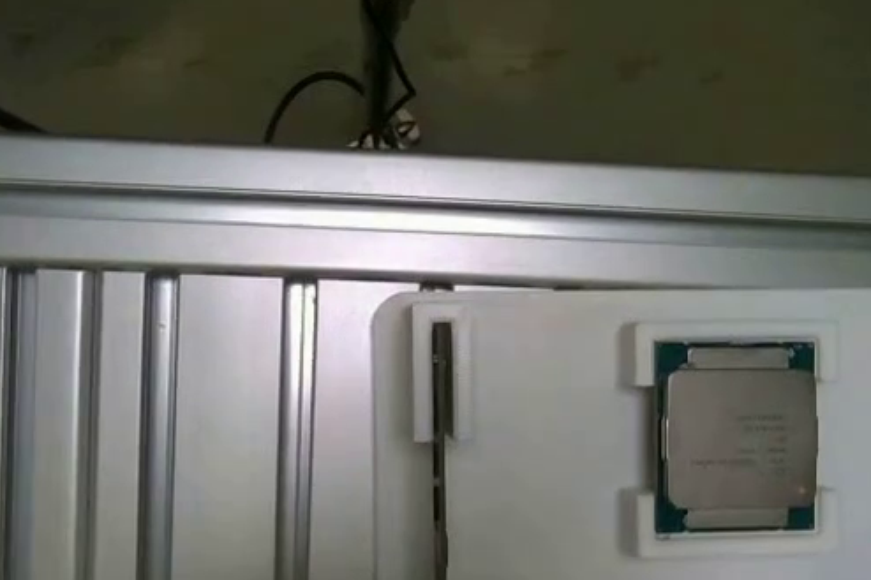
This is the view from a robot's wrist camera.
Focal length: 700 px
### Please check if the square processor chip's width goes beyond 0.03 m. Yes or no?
yes

